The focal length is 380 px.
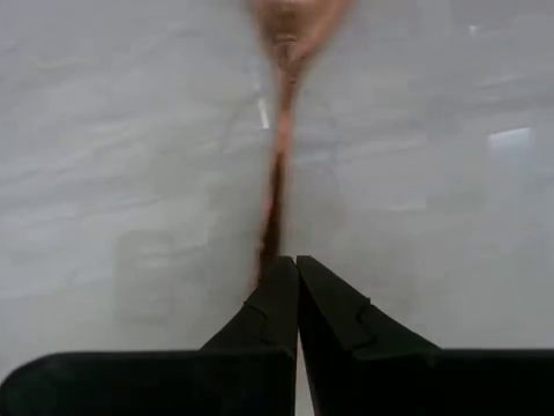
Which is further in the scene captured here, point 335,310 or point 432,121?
point 432,121

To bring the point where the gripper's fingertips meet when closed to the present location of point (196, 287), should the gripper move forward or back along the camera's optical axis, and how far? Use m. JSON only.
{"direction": "forward", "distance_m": 0.023}

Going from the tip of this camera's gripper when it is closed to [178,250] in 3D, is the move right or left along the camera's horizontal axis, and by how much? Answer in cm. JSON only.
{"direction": "left", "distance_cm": 4.1}

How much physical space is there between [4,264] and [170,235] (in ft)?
0.195

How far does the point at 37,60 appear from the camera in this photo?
12.6 cm

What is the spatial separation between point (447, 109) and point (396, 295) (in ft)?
0.231

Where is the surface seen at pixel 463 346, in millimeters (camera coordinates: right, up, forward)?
(70, -52, 141)

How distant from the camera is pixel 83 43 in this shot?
127 mm

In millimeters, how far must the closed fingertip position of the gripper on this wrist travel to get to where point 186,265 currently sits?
44

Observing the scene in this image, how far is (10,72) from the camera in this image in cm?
12.6

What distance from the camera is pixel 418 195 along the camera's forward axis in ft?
0.455

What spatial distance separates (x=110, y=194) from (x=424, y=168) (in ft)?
0.372

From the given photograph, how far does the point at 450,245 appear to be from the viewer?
140mm

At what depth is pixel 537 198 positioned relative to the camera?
14.2 cm

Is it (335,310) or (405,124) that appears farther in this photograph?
(405,124)

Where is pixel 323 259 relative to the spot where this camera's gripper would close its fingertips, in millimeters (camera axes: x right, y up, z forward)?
(11, 2, 27)

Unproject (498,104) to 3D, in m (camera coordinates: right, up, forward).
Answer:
(0.081, 0.038, 0.140)

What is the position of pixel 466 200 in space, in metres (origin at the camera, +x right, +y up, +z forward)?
(0.070, 0.003, 0.140)

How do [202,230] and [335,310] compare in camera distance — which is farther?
[202,230]

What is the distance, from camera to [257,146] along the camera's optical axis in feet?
0.438

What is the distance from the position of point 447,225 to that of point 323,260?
48 mm

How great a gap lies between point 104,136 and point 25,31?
45mm

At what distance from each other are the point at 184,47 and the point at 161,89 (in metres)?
0.017

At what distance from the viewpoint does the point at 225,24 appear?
0.132 meters

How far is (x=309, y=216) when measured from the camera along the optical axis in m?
0.135
